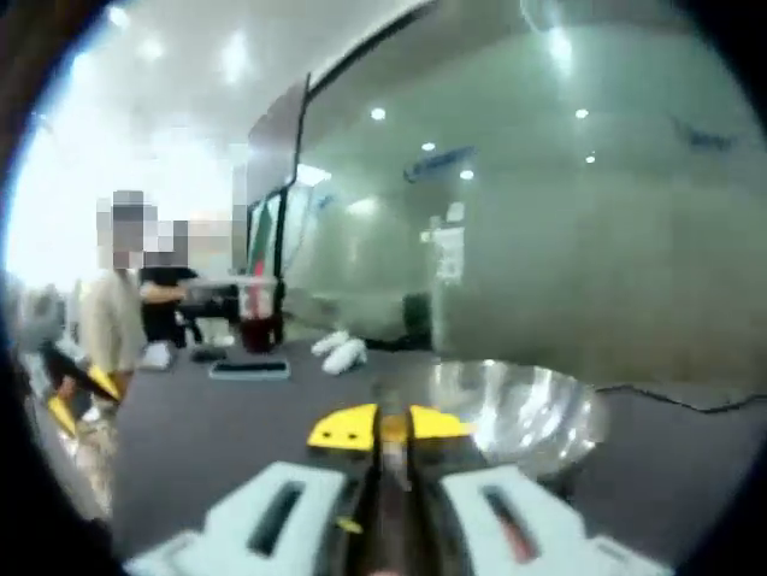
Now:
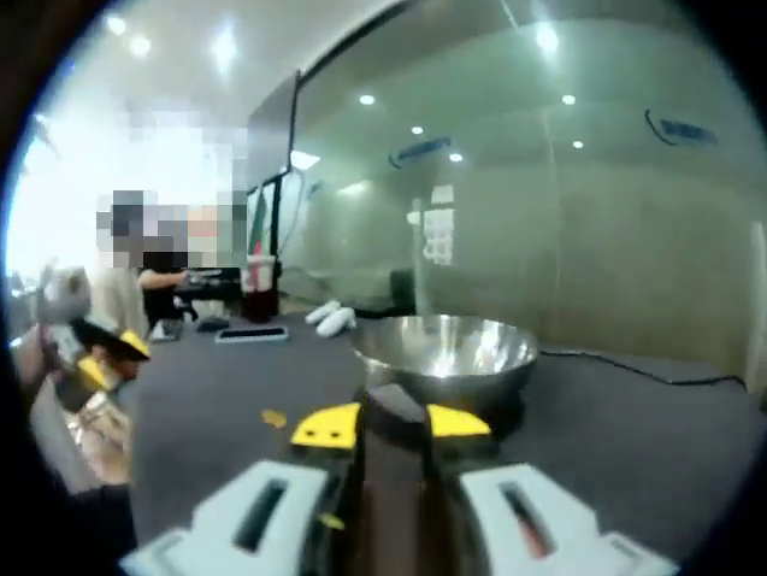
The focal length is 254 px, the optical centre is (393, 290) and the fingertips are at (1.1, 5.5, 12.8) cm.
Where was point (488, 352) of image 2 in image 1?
[538, 410]
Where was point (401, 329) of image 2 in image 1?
[432, 383]
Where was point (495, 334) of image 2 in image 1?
[546, 388]
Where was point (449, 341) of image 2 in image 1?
[492, 399]
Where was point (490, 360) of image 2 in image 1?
[540, 420]
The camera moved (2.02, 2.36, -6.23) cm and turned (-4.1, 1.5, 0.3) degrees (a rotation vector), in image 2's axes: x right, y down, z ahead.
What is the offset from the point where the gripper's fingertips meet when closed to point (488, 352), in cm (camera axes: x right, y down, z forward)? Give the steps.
In image 1: (538, 410)
Lens distortion: too large to triangulate
Depth ≈ 27.1 cm
Right of the camera ≈ 10.9 cm
Down from the camera ≈ 7.1 cm
Offset = (right, down, depth) − fingertips = (10.9, 7.1, 27.1) − (1.1, 5.5, 12.8) = (9.8, 1.6, 14.3) cm
If I closed now, would that point be between the fingertips? no
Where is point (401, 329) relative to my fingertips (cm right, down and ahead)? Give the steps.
In image 1: (432, 383)
Lens distortion: too large to triangulate
Depth ≈ 32.4 cm
Right of the camera = (x − centre x) × depth ÷ focal length = (401 − 393) × 32.4 ÷ 254 = 1.0 cm
Down from the camera = (y − centre y) × depth ÷ focal length = (329 − 290) × 32.4 ÷ 254 = 5.0 cm
Offset = (right, down, depth) − fingertips = (1.0, 5.0, 32.4) − (1.1, 5.5, 12.8) = (-0.1, -0.5, 19.6) cm
If I closed now, would that point be between the fingertips? no
